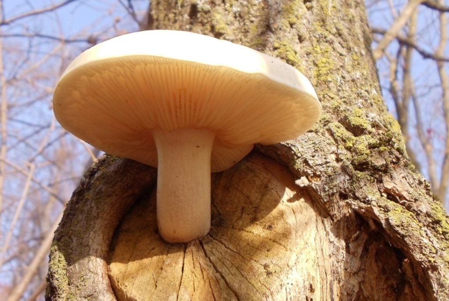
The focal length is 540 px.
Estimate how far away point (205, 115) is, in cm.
27.5
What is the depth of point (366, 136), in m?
0.293
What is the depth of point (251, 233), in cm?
28.4
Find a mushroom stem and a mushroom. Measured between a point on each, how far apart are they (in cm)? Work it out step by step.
Mushroom stem: at (184, 183), depth ≈ 28.4 cm
Mushroom: at (183, 111), depth ≈ 26.9 cm
Gap in the image plane ≈ 3.7 cm
Depth gap = 28.4 − 26.9 = 1.5 cm
Straight-line distance = √(gap in the image plane² + depth gap²) = √(3.7² + 1.5²) = 4.0 cm
